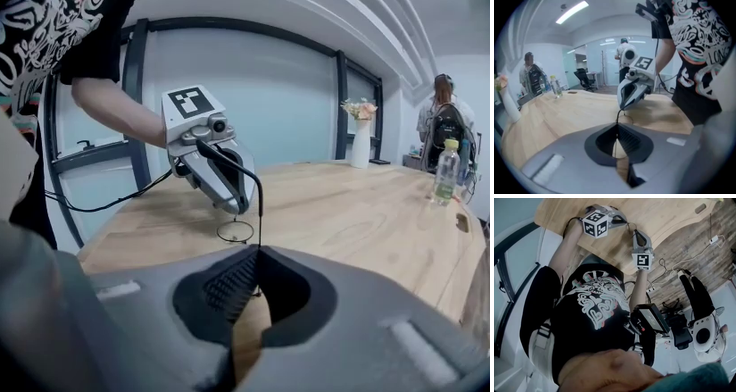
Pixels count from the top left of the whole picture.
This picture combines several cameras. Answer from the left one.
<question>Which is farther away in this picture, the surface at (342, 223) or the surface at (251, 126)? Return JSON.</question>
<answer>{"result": "surface at (251, 126)"}</answer>
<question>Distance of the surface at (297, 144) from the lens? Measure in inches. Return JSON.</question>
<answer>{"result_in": 42.3}</answer>
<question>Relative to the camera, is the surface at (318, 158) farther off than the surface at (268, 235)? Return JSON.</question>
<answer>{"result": true}</answer>
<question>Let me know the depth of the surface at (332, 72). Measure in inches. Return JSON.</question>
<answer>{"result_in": 33.9}</answer>
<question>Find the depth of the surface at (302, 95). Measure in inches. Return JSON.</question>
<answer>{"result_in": 36.0}</answer>
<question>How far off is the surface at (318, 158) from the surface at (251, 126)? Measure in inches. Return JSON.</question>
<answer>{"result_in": 29.6}</answer>
